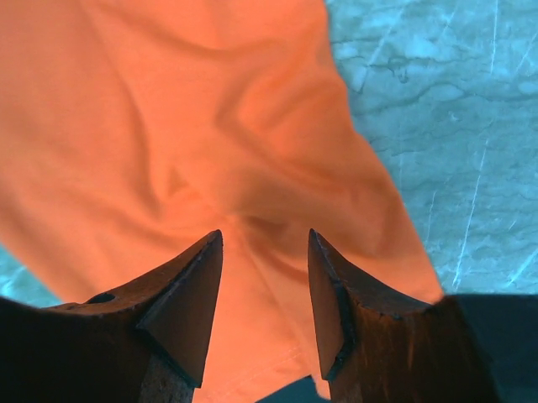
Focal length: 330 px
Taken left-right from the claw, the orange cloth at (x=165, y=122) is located 1.9 inches to the left.
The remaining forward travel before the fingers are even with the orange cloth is 1.9 inches.
